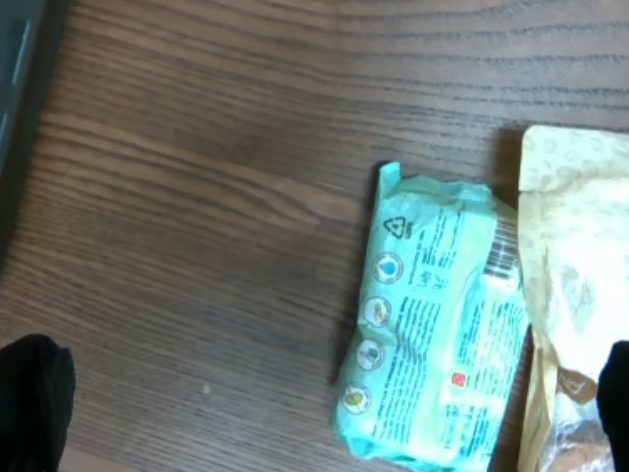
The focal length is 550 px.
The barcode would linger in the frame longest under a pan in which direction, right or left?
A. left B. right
B
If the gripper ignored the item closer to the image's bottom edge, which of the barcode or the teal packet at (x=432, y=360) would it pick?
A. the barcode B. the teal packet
A
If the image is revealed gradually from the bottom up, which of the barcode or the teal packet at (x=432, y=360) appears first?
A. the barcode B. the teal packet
B
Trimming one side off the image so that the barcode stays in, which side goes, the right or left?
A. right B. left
B
